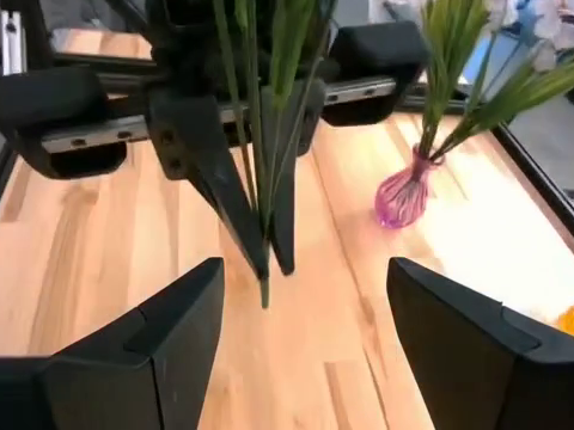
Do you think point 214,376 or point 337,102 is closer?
point 337,102

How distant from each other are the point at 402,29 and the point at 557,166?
2.524m

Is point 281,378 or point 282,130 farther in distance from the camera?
point 281,378

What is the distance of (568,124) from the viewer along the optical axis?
2567 mm

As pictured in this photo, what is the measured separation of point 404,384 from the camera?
0.364 metres

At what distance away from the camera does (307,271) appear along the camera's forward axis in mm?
425

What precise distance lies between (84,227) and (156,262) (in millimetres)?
89

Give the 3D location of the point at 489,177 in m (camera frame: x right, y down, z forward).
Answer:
(0.312, -0.058, 0.601)

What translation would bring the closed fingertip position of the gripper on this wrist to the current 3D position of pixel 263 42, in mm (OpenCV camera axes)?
(-18, -92, 58)

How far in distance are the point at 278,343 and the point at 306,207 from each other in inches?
7.17

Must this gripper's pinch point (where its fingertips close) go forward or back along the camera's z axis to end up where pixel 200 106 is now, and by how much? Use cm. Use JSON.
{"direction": "forward", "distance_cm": 4.6}

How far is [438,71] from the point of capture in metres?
0.346

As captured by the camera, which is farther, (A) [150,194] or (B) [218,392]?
(A) [150,194]

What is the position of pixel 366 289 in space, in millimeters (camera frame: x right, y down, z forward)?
(86, 81, 424)

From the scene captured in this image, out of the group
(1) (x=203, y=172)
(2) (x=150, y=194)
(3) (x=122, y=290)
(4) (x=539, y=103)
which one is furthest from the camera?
(2) (x=150, y=194)

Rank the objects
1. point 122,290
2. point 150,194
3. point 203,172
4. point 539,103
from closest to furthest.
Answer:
point 203,172, point 539,103, point 122,290, point 150,194

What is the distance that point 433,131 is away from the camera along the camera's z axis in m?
0.396

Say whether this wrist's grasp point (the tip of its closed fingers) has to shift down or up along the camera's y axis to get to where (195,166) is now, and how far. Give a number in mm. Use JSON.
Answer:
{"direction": "up", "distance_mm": 38}

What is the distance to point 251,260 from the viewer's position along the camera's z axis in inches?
6.06

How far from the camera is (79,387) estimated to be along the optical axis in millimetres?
39

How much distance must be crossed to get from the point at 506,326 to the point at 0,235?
1.480ft

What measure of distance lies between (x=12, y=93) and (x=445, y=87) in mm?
331

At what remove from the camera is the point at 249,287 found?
39.9 centimetres

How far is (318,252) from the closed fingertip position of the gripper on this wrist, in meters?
0.337

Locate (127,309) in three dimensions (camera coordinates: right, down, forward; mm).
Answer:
(-149, 88, 358)

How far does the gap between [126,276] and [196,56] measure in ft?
0.914

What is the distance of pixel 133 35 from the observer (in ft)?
2.173
